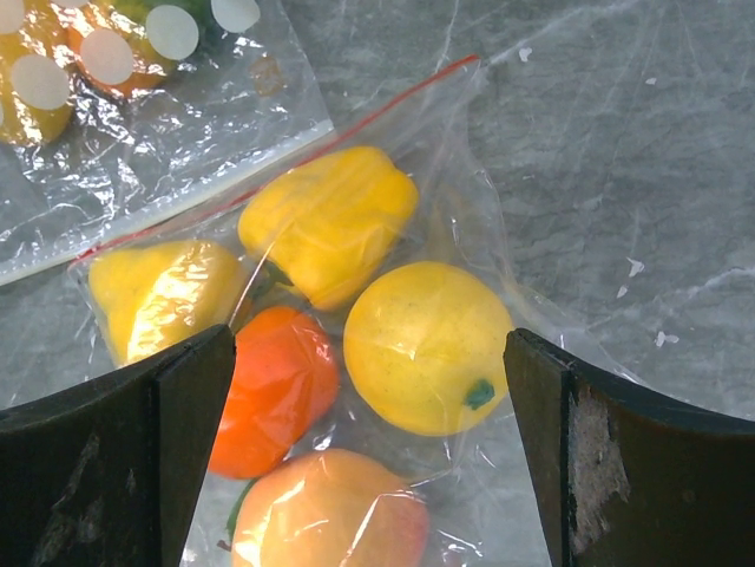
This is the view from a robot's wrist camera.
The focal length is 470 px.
From the end effector fingertips to the red zip strip it is 0.218 m.
The axial distance from the jaws to the yellow fruit seen at 426,331 is 0.022 m.
Relative to the gripper, the yellow fruit seen at 426,331 is on the right.
